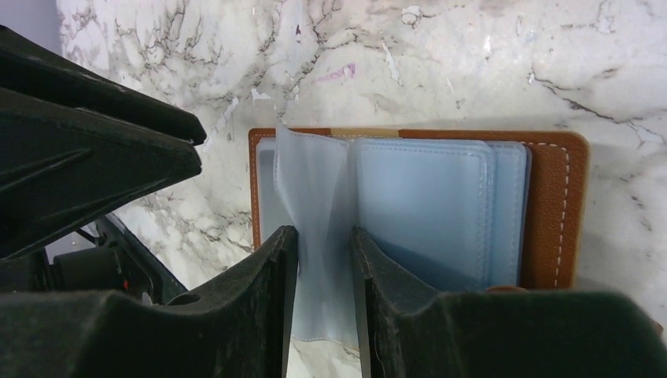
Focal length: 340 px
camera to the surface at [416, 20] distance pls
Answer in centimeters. Approximately 12.2 centimeters.
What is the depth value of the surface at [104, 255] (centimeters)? Approximately 37.7 centimeters.
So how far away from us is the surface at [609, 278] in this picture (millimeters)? Approximately 95 millimeters.
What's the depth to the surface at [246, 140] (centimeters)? Approximately 20.4 centimeters.
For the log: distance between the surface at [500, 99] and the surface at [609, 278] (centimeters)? Approximately 6.0 centimeters.
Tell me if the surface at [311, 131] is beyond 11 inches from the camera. No.
